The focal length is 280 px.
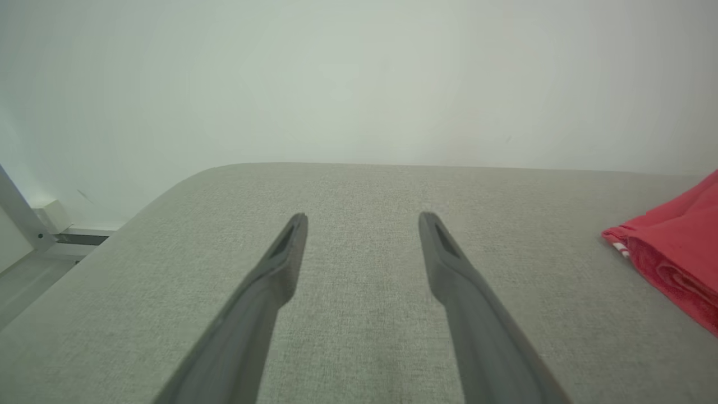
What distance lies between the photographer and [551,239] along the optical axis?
261 mm

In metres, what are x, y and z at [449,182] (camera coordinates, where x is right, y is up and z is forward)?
(0.122, 0.043, 0.366)

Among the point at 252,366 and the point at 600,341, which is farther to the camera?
the point at 600,341

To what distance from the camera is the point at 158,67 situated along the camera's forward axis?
1.726 feet

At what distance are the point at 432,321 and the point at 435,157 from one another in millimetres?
464

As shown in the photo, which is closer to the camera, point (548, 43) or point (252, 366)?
point (252, 366)

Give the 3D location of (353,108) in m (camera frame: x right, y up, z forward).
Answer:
(-0.012, 0.216, 0.550)

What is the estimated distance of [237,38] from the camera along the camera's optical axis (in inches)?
19.51

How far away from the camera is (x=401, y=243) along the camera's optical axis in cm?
26.0

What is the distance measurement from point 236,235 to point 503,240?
267 millimetres

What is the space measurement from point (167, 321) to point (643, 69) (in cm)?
82.5

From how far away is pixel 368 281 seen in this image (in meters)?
0.22

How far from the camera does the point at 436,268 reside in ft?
0.29

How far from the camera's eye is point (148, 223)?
32.0cm

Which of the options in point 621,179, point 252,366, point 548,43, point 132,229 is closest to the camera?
point 252,366

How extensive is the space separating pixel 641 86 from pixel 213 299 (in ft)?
2.60

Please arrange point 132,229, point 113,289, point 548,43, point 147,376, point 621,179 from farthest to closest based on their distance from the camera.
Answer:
point 548,43 > point 621,179 > point 132,229 > point 113,289 > point 147,376

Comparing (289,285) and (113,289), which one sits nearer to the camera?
(289,285)

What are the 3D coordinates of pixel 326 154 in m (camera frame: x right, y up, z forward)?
(-0.073, 0.133, 0.604)

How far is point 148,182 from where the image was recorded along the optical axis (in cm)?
66.0

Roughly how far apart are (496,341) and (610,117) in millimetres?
708

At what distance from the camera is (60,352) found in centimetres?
18.5

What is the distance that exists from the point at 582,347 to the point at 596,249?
0.382 ft
